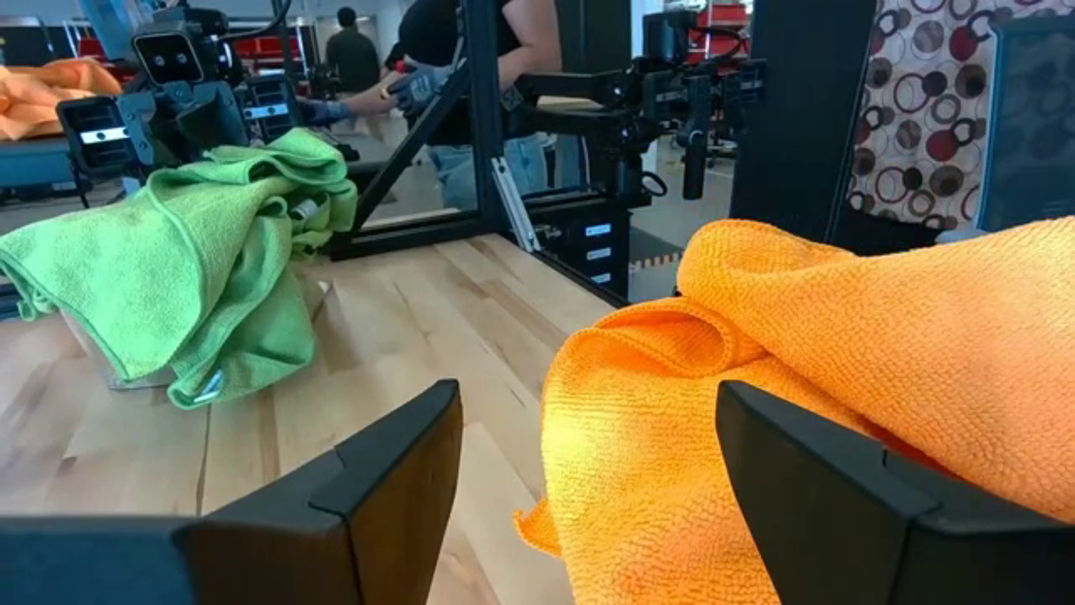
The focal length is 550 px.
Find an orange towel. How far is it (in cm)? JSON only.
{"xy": [912, 343], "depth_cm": 14.6}
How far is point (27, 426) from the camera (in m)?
0.400
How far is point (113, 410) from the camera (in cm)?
41.5
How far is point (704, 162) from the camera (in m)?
0.762
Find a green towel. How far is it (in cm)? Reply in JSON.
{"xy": [158, 266], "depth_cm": 36.5}
